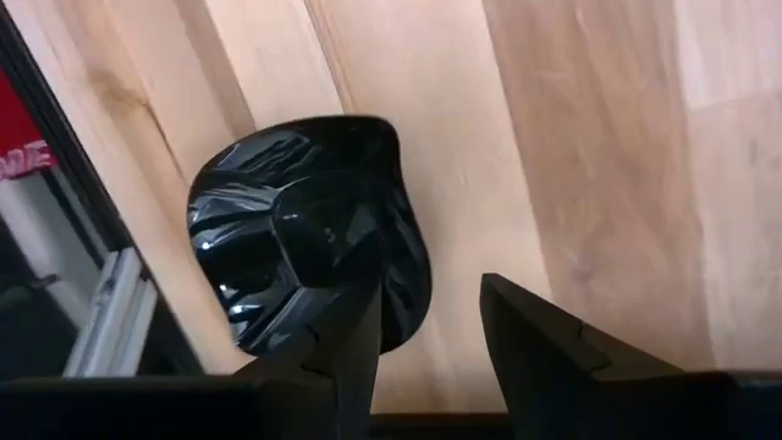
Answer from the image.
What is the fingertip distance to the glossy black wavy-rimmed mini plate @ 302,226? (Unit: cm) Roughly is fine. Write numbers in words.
Five centimetres.
